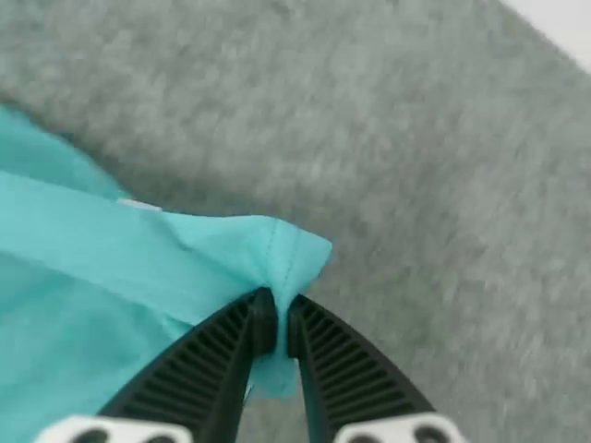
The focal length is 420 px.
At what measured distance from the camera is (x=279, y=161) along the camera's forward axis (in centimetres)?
20.2

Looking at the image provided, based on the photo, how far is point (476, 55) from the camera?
244mm

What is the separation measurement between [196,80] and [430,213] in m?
0.139

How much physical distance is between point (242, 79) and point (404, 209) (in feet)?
0.350

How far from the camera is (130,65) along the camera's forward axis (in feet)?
0.595

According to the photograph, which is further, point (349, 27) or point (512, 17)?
point (512, 17)

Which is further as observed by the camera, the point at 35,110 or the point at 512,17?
the point at 512,17

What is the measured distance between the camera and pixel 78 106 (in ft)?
0.571

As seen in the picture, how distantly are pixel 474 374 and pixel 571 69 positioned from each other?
20.2 cm

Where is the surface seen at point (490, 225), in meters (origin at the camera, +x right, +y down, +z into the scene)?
(0.109, 0.002, 0.244)

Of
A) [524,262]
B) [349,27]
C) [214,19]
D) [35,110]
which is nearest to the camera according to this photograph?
[35,110]

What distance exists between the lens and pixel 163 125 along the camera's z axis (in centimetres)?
18.5

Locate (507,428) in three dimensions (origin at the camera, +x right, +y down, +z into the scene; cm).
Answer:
(11.9, 12.1, 24.4)

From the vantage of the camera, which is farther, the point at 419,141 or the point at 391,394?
the point at 419,141

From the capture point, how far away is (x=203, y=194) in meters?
0.190

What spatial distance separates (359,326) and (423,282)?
0.044 metres

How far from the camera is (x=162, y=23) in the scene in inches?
7.34

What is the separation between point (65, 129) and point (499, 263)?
9.19 inches

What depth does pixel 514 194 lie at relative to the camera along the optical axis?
250mm

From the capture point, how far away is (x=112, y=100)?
179mm

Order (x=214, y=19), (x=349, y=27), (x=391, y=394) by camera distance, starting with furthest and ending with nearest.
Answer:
1. (x=349, y=27)
2. (x=214, y=19)
3. (x=391, y=394)

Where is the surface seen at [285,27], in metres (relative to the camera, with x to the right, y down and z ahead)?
(-0.009, -0.096, 0.206)

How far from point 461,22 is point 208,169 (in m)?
0.170
